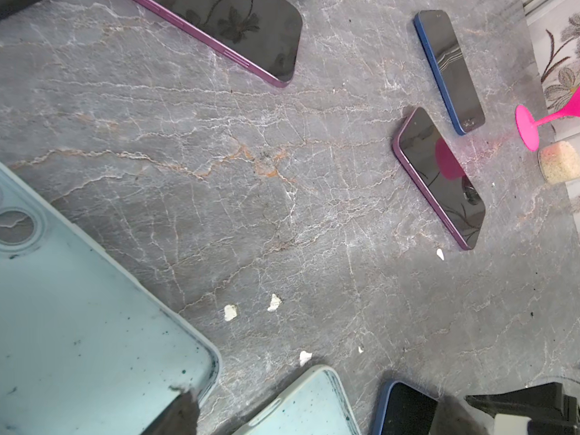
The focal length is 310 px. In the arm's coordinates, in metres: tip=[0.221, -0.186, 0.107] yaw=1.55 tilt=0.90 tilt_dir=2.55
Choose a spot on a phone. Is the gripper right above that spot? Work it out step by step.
Phone: at (433, 23)
Where the gripper would land: (216, 371)
Offset right in the image ≈ 0.231 m
Offset up in the image ≈ 0.351 m
Image right, in the arm's axes = (cos(yaw), sin(yaw)) = (cos(1.55), sin(1.55)) = (0.021, 1.000)
Image up, in the arm's axes = (-sin(yaw), cos(yaw)) = (-1.000, 0.021)
Move = offset right · image right + offset up · image up = 0.231 · (0.021, 1.000) + 0.351 · (-1.000, 0.021) = (-0.346, 0.238) m
New position = tip + move = (0.221, -0.186) + (-0.346, 0.238) = (-0.125, 0.052) m
Length of the move = √((-0.346)² + 0.238²) = 0.420 m
Lined up (within 0.02 m)? 0.420 ≥ 0.02, so no
